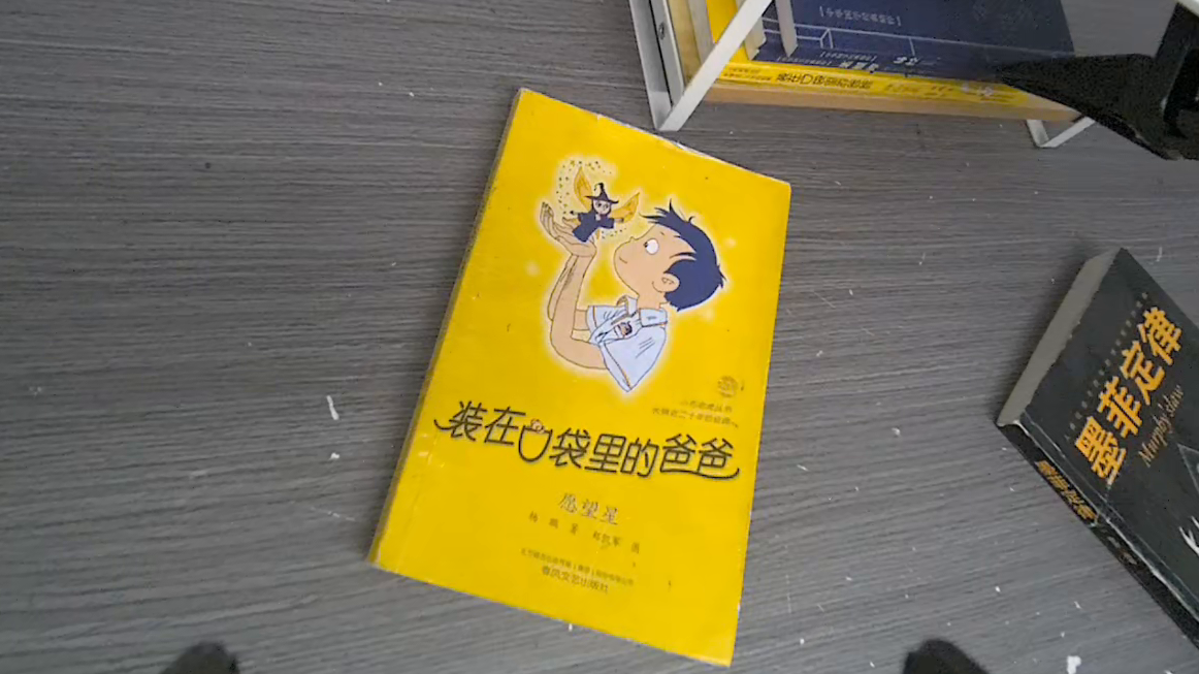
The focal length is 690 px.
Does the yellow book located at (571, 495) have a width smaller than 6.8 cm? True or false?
false
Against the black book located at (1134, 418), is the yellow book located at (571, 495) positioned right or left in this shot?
left
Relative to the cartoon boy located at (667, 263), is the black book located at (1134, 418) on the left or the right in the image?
right
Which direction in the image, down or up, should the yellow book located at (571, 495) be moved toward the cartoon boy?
up
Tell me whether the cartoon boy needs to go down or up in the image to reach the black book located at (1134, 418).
down
